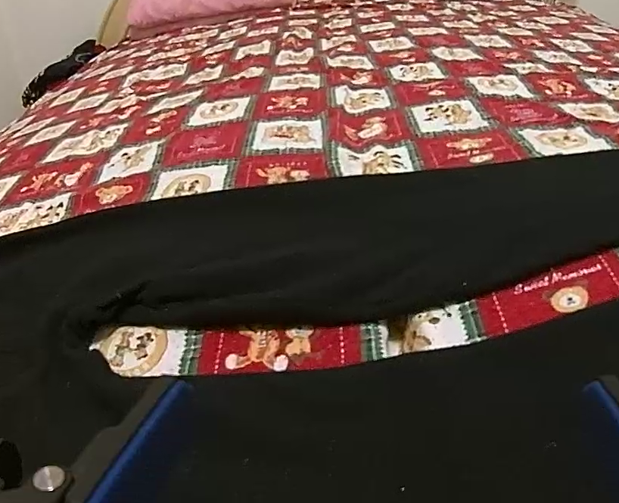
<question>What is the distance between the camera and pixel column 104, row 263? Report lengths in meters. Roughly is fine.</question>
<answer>0.35 m.</answer>
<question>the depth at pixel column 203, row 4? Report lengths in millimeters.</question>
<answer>Approximately 1399 mm.</answer>
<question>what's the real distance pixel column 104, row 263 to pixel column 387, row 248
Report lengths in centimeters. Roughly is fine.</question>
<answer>I'd say 22 cm.</answer>
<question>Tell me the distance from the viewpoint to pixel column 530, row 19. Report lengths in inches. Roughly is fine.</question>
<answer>That's 38 in.</answer>
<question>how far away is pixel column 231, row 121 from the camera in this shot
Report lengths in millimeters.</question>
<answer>Maybe 561 mm.</answer>
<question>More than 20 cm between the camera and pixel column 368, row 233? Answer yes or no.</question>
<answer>yes</answer>
